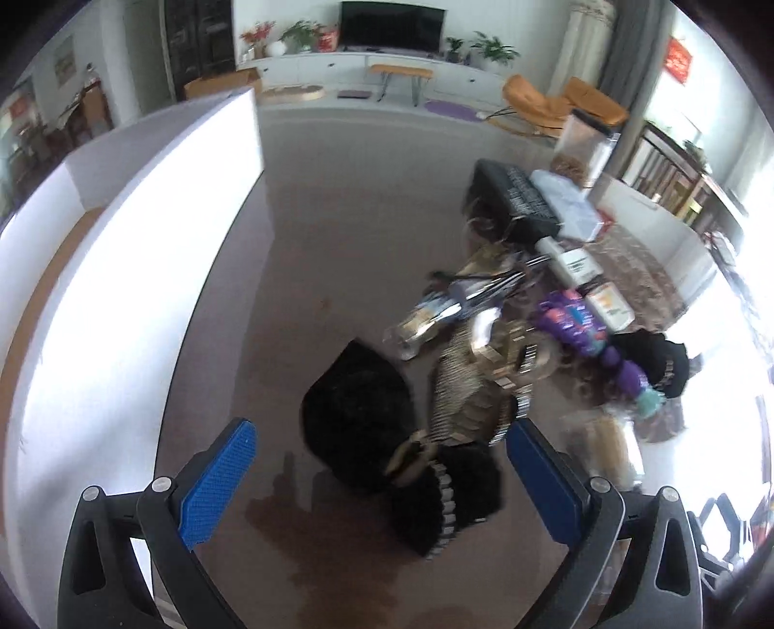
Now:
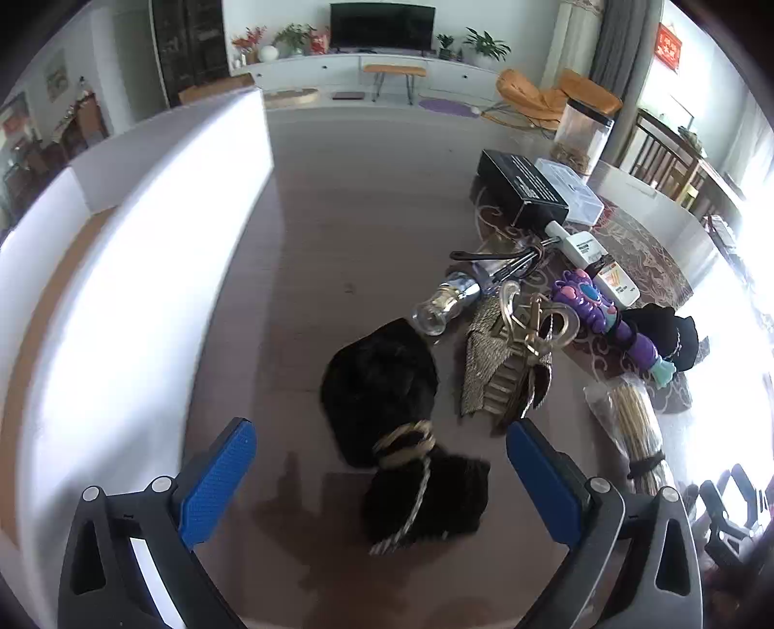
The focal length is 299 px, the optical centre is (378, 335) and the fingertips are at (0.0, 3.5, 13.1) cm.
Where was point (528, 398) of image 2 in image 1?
[500, 427]
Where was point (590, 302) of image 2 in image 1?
[577, 326]
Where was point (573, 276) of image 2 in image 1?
[561, 297]
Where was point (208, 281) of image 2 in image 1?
[189, 288]
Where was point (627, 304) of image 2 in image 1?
[617, 327]
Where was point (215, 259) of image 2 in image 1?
[198, 265]
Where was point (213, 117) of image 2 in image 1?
[202, 120]
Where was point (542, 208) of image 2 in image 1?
[533, 224]
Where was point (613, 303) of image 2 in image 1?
[602, 327]
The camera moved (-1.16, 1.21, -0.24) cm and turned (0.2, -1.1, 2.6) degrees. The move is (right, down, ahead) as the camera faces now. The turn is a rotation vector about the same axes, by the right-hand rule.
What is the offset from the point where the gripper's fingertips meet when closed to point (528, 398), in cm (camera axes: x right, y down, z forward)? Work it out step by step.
In image 1: (500, 427)
Lens distortion: large, but it mostly cancels out here
Corrected for the turn = (500, 427) rotated by (-0.2, 1.1, -2.6) degrees = (511, 423)
Parallax in y = 423 - 398 = 25 px
Pixels from centre = 423 - 335 = 88 px
Depth = (focal length · move down - pixels from centre · move ahead) / parallax = (299 · 1.21 - 88 · (-0.24)) / 25 = (361.79 - (-21.12)) / 25 = 382.91 / 25 = 15.3 cm
Right of the camera ≈ 8.6 cm
Down from the camera ≈ 3.6 cm
From the fingertips = (right, down, depth) - fingertips = (8.6, 3.6, 15.3) - (0.0, 3.5, 13.1) = (8.6, 0.1, 2.2) cm
Would the fingertips close on that exact spot? no
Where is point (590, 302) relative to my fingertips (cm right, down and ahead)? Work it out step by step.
In image 1: (577, 326)
Lens distortion: too large to triangulate
Depth by eye ≈ 18.3 cm
Right of the camera ≈ 16.0 cm
Down from the camera ≈ -2.5 cm
From the fingertips = (right, down, depth) - fingertips = (16.0, -2.5, 18.3) - (0.0, 3.5, 13.1) = (16.0, -6.0, 5.2) cm
Would the fingertips close on that exact spot? no
